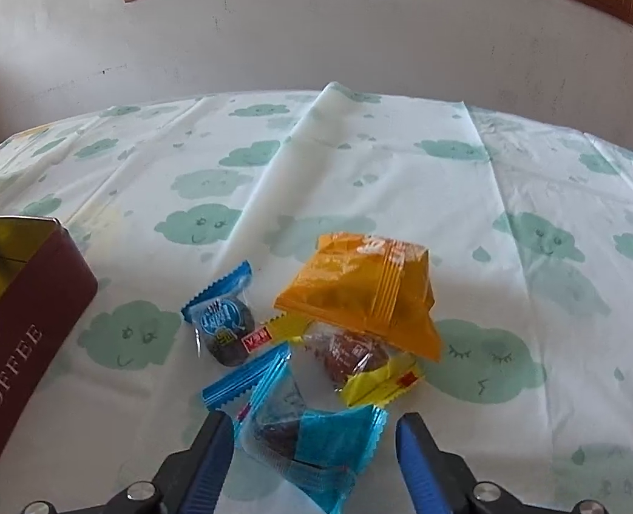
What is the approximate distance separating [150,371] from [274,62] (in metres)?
1.079

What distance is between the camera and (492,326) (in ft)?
0.545

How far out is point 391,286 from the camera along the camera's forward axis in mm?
143

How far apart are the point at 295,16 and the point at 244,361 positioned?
41.94 inches

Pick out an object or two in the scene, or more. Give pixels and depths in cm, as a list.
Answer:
- blue strip (247, 380): 13.6 cm
- cloud-print tablecloth (563, 204): 24.6 cm

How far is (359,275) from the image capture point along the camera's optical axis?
5.74 inches

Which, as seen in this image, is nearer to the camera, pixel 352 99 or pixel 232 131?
pixel 232 131

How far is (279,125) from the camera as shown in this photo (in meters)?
0.355

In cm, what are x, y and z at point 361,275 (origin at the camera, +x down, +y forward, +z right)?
(0.7, 14.6, 1.8)

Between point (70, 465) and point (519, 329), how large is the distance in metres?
0.224

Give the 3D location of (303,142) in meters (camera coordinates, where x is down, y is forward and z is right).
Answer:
(-0.096, 0.301, -0.010)

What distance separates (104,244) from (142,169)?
108mm

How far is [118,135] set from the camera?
1.319ft

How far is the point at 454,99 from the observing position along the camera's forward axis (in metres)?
0.955

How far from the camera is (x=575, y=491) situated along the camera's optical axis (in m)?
0.101

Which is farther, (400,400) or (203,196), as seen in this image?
(203,196)

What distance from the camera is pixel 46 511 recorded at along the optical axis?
5.2 cm

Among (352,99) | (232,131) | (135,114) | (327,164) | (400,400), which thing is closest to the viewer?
(400,400)
